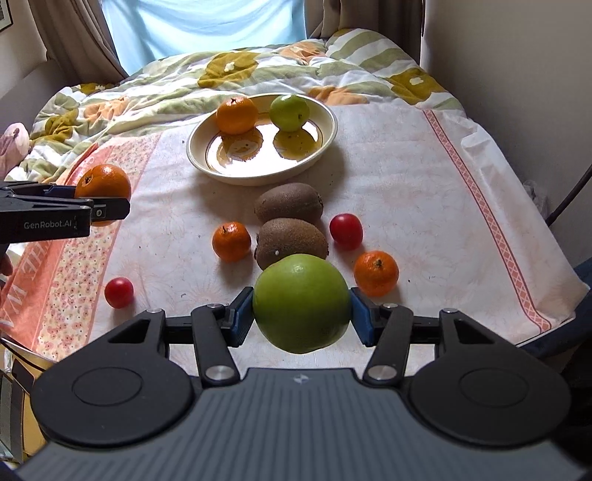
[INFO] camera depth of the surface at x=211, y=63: 0.962 m
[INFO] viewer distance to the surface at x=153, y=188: 0.342 m
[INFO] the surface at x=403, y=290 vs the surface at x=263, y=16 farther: the surface at x=263, y=16
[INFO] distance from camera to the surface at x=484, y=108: 0.809 m
